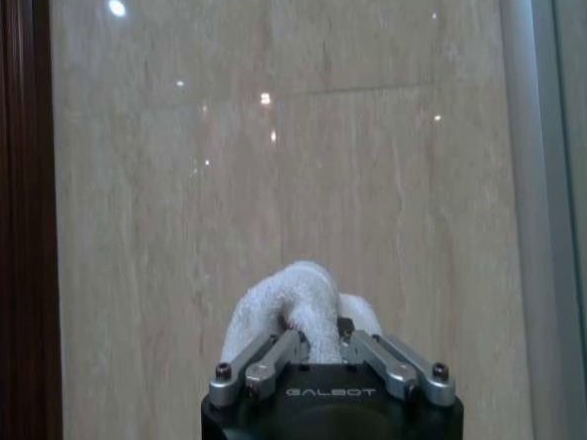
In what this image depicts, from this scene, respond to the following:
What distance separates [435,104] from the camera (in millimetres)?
353

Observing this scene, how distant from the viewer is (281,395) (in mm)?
130

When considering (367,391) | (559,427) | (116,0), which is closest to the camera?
(367,391)

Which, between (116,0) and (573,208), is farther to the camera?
(116,0)

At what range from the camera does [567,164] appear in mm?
308

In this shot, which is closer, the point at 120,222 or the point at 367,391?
the point at 367,391

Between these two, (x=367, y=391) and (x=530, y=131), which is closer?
(x=367, y=391)

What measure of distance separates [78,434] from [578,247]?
1.747 feet

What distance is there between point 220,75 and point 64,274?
0.791ft

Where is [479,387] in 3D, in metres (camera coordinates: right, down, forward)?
(0.197, 0.133, 0.334)

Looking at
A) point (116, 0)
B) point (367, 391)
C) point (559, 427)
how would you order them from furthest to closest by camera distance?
point (116, 0)
point (559, 427)
point (367, 391)

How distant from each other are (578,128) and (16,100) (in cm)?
59.0

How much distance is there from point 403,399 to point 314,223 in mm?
234

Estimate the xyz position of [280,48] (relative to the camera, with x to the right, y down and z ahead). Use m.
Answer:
(-0.014, -0.146, 0.369)

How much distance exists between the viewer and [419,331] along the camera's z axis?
1.117 feet

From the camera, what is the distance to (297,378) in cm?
14.0

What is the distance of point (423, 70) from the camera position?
35.6 centimetres

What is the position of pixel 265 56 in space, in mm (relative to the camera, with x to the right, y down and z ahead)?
(-31, -139, 369)

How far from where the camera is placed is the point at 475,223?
343 mm

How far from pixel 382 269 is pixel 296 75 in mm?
187

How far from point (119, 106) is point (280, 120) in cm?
18.4

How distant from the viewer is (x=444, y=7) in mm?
358

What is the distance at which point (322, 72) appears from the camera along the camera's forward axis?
0.364 meters
